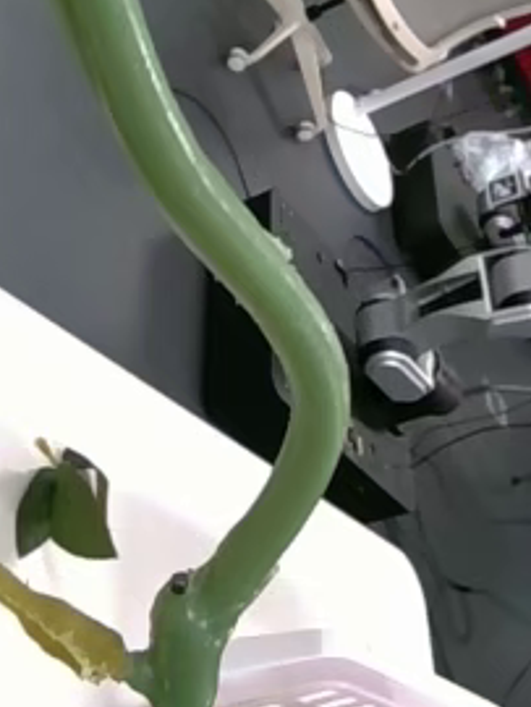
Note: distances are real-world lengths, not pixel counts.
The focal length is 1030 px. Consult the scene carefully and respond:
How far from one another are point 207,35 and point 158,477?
2498mm

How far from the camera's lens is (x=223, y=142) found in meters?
2.837

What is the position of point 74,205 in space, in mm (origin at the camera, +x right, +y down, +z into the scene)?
(-400, -311, 2112)

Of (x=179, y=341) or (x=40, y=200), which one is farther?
(x=179, y=341)

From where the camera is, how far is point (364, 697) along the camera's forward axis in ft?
2.191

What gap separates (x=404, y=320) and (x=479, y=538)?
1266 millimetres

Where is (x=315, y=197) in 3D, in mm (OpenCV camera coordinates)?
(158, -509, 3315)

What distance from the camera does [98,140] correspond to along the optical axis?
7.450 ft

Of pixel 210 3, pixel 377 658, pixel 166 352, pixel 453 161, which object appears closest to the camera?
pixel 377 658

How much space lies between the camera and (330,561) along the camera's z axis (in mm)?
888

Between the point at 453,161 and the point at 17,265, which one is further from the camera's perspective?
the point at 453,161

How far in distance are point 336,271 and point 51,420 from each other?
217.3 centimetres

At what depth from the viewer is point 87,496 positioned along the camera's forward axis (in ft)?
1.841

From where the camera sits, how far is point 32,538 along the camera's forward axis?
1.859 feet

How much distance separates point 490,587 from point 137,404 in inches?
117.42

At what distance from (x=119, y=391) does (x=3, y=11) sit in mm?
1648

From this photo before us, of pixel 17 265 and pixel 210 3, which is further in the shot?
pixel 210 3

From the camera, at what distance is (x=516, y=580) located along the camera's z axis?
3.740 meters

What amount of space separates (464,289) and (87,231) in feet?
3.004

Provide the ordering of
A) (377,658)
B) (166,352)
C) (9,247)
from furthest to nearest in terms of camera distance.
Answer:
1. (166,352)
2. (9,247)
3. (377,658)

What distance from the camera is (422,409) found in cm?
267.0

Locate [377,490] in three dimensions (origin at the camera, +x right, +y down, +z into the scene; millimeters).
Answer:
(266, 323, 2547)

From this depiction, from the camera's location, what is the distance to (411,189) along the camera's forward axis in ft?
13.050
